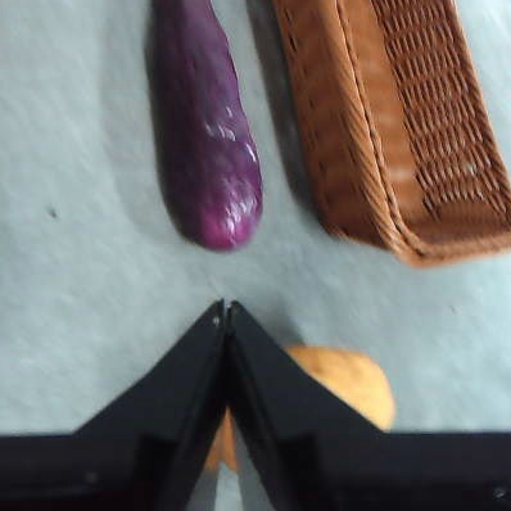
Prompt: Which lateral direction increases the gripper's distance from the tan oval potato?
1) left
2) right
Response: 1

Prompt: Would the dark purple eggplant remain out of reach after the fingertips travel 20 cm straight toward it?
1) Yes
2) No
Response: 2

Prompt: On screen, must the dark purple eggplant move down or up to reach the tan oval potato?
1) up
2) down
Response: 2

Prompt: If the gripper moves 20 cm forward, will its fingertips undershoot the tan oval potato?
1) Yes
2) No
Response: 2

